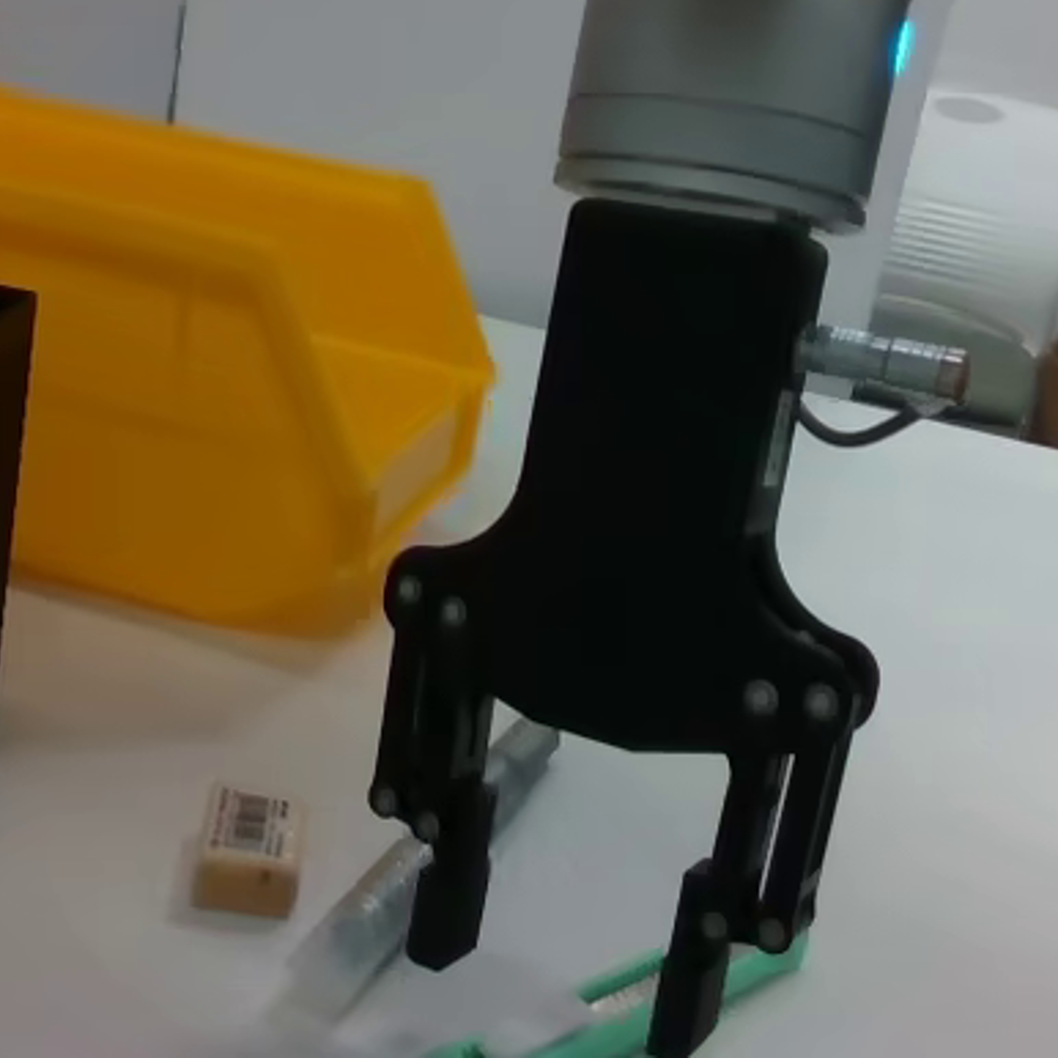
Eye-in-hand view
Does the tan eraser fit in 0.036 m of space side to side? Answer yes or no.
yes
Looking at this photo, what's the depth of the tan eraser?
approximately 0.365 m
